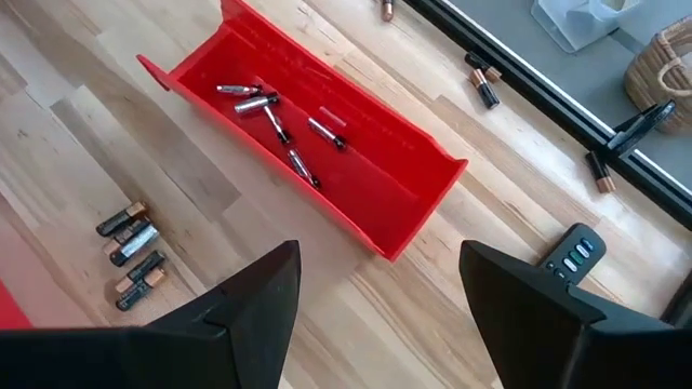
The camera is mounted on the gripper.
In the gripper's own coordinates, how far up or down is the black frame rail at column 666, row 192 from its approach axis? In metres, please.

0.075 metres down

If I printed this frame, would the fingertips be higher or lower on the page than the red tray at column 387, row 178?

lower

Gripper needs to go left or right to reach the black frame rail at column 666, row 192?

right

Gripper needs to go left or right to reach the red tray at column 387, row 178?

right

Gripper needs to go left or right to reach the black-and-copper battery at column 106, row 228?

left

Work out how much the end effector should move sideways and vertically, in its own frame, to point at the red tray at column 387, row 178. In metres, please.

0.026 metres to the right, 0.062 metres down

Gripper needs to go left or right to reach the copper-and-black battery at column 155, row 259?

left

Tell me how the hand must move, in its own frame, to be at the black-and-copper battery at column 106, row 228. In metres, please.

0.253 metres to the left, 0.096 metres down, 0.212 metres forward

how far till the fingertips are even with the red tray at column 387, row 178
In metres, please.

approximately 0.266 metres

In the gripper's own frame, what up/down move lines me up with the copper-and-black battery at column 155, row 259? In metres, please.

0.123 metres down

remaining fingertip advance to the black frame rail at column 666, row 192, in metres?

approximately 0.259 metres

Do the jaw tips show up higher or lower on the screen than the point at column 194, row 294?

higher

